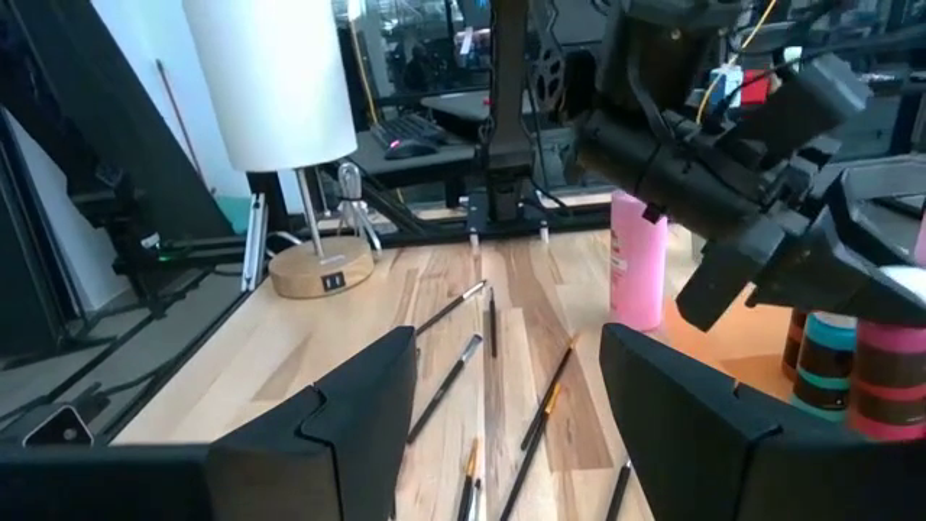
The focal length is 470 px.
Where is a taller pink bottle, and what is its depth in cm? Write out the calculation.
Position in the image: (638, 236)
Edges: (611, 261), (664, 261)
Apparent size = 664 - 611 = 53 px
True size ≈ 4.8 cm
Depth = focal length * true size / apparent size = 470 * 4.8 / 53 = 42.6 cm
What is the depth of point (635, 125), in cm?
28.5
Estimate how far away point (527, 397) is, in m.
0.391
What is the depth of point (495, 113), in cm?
62.5
